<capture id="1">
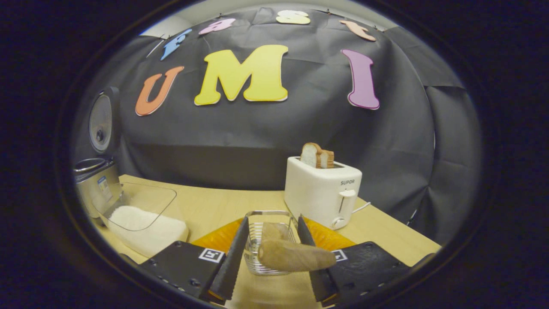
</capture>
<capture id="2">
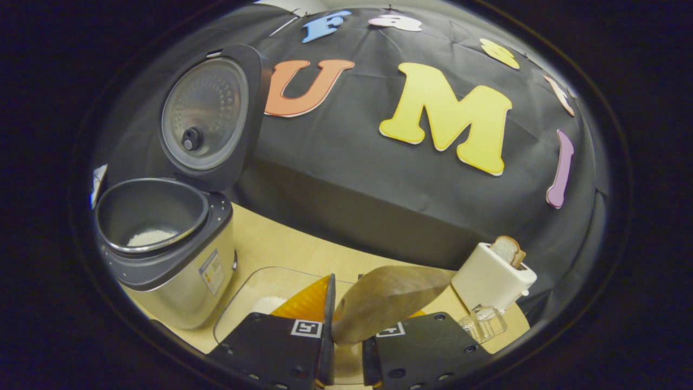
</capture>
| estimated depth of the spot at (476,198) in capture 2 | 13.9 inches. |
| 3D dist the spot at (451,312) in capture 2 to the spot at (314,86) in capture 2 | 30.7 inches. |
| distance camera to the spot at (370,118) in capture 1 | 15.4 inches. |
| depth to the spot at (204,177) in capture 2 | 8.2 inches. |
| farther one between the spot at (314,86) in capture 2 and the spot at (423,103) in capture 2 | The spot at (314,86) in capture 2. |
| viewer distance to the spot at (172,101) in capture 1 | 16.4 inches. |
